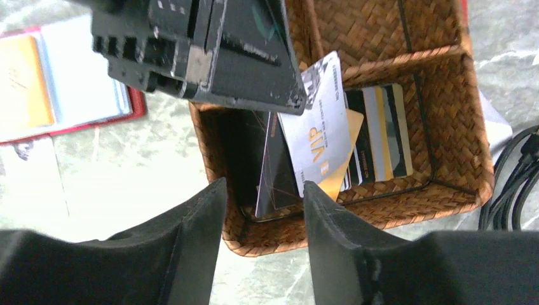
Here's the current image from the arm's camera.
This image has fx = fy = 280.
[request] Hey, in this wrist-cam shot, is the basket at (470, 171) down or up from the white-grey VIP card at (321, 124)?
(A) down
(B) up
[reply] A
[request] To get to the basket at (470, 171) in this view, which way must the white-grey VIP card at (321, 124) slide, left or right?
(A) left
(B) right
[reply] B
